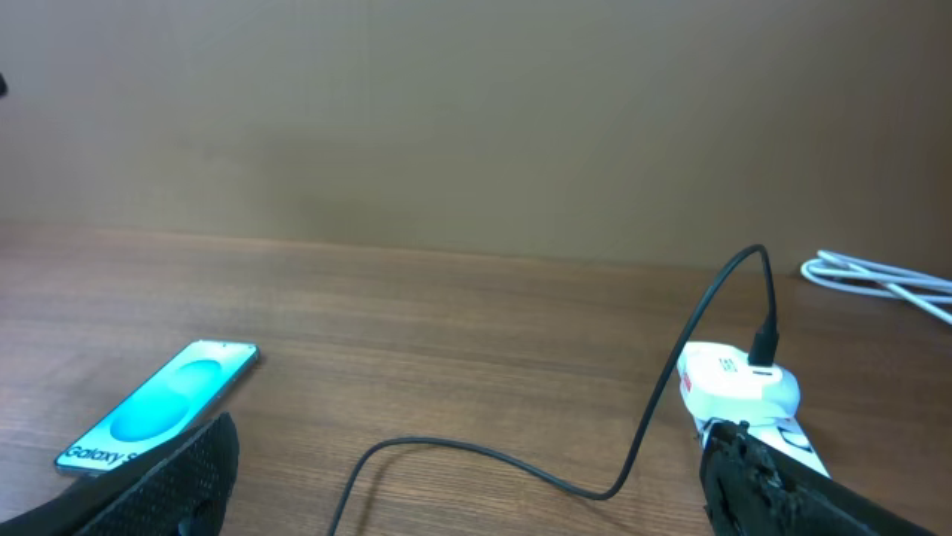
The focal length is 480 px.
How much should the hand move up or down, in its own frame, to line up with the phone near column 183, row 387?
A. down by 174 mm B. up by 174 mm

A. down by 174 mm

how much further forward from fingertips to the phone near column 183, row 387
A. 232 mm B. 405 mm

A. 232 mm

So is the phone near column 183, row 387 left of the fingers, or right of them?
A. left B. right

A. left

